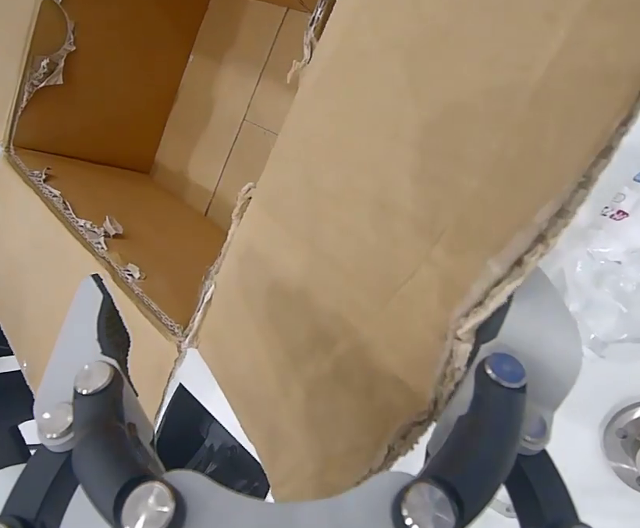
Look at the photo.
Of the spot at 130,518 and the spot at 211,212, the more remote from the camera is the spot at 211,212.
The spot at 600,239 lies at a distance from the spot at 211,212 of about 34 cm.
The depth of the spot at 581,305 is 21 cm.
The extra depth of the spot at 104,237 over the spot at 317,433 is 13 cm.
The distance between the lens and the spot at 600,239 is 20 cm.
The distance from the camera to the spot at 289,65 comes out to 34 cm.
